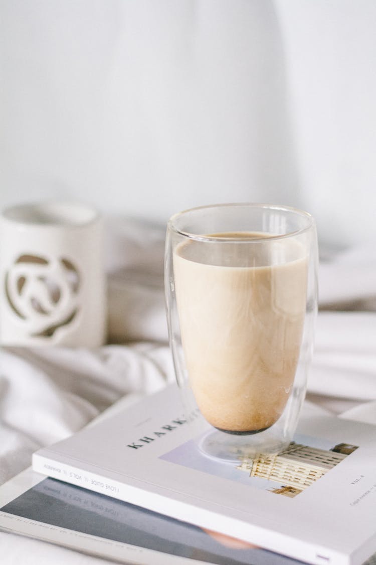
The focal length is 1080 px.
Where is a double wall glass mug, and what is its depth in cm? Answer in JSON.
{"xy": [241, 324], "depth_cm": 58.6}
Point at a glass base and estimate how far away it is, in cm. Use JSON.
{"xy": [239, 445], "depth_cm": 62.2}
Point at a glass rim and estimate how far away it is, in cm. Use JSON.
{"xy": [241, 239], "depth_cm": 57.8}
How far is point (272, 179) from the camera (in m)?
0.870
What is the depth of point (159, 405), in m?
0.683
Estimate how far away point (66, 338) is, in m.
0.800
